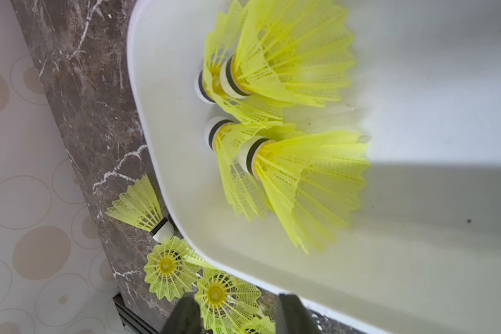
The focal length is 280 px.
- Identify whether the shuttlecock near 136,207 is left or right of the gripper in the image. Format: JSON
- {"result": "left"}
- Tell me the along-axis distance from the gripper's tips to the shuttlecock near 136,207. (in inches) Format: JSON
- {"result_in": 8.1}
